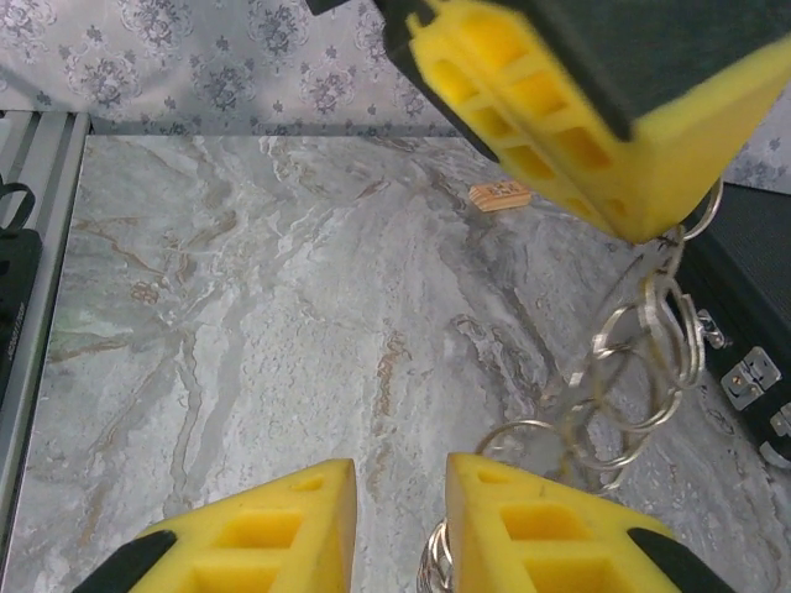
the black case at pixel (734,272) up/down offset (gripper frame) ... down: 2.6 inches
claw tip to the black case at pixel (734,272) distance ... 14.7 inches
